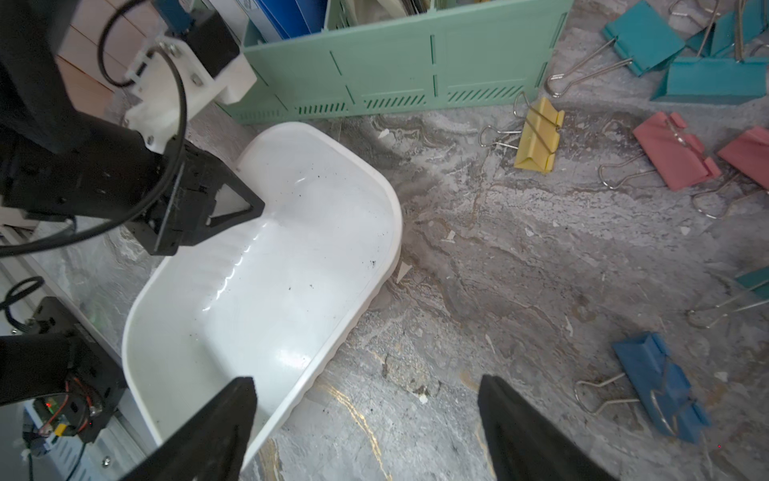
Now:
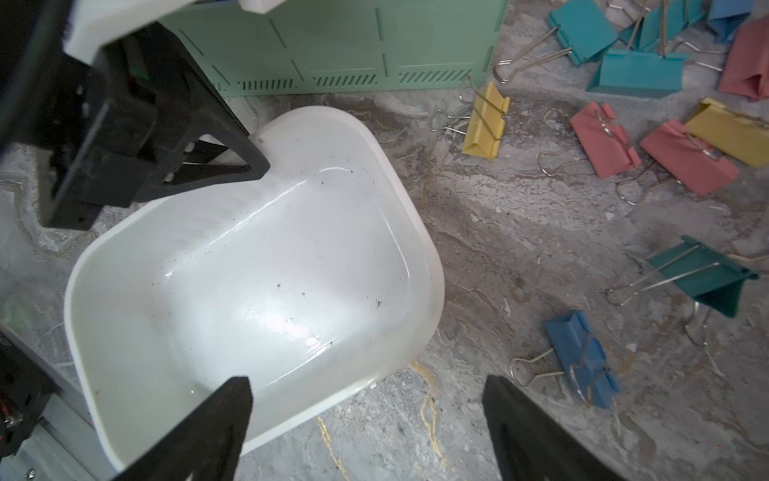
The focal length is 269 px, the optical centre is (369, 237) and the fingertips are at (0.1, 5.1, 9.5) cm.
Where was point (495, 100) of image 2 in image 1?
[549, 114]
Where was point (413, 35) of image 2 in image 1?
[466, 57]
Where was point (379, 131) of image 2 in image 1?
[427, 148]
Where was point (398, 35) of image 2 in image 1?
[451, 57]
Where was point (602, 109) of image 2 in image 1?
[671, 118]
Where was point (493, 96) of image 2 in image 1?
[547, 110]
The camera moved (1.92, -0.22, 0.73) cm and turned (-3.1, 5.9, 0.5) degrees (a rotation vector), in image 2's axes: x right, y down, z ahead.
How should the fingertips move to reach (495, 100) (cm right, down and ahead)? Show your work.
Match in image 1: (549, 114)
Lens distortion: small
With the camera's turn undone = (549, 114) rotated by (3.1, -5.9, -0.5) degrees = (514, 103)
Parallax in x = 514 − 495 = 19 px
Pixels from centre = 514 − 369 = 145 px
Depth = (focal length × move right − pixels from centre × move ahead) ÷ parallax = (269 × 1.92 − 145 × 0.73) ÷ 19 = (516.48 − 105.85) ÷ 19 = 410.63 ÷ 19 = 21.6 cm
Right of the camera ≈ 10.2 cm
Down from the camera ≈ -10.2 cm
From the fingertips = (right, down, depth) − fingertips = (10.2, -10.2, 21.6) − (0.1, 5.1, 9.5) = (10.1, -15.3, 12.1) cm
Between the fingers? no
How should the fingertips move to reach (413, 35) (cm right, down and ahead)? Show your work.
Match in image 1: (466, 57)
Lens distortion: small
With the camera's turn undone = (466, 57) rotated by (3.1, -5.9, -0.5) degrees = (437, 41)
Parallax in x = 437 − 413 = 24 px
Pixels from centre = 437 − 369 = 68 px
Depth = (focal length × move right − pixels from centre × move ahead) ÷ parallax = (269 × 1.92 − 68 × 0.73) ÷ 24 = (516.48 − 49.64) ÷ 24 = 466.84 ÷ 24 = 19.5 cm
Right of the camera ≈ 3.2 cm
Down from the camera ≈ -13.6 cm
From the fingertips = (right, down, depth) − fingertips = (3.2, -13.6, 19.5) − (0.1, 5.1, 9.5) = (3.1, -18.7, 10.0) cm
Between the fingers? no
